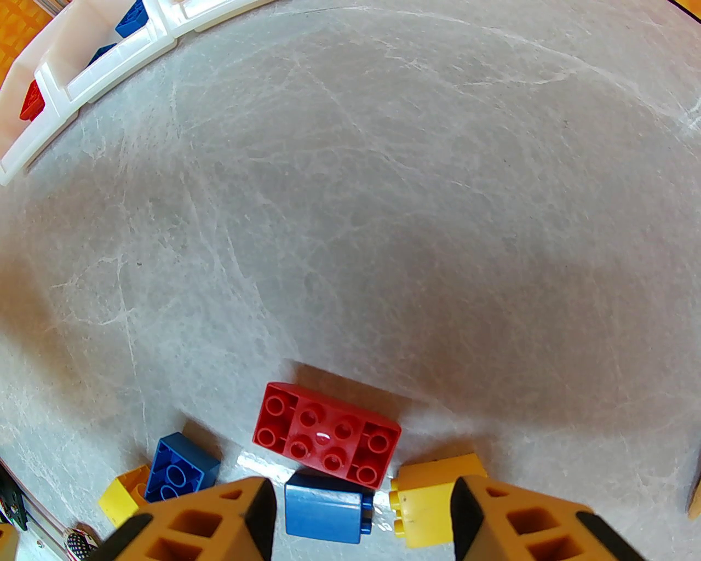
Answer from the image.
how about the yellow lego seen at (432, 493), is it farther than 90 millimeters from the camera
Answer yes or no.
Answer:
Yes
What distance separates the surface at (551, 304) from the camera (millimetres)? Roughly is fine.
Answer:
Relative to the camera, the surface at (551, 304) sits at a depth of 167 millimeters.
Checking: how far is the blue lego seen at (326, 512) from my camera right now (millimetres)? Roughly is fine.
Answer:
The estimated depth of the blue lego seen at (326, 512) from the camera is 156 millimeters.
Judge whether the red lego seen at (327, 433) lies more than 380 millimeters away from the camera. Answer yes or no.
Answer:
No
